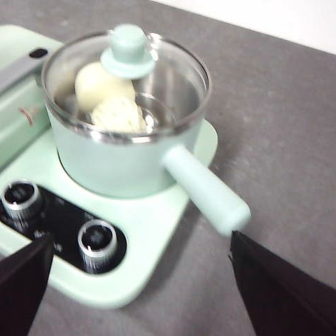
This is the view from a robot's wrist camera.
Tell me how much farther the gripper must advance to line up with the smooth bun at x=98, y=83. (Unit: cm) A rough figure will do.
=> 23 centimeters
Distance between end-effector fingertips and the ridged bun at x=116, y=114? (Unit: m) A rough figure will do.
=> 0.19 meters
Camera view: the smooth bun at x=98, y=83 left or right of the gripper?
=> left
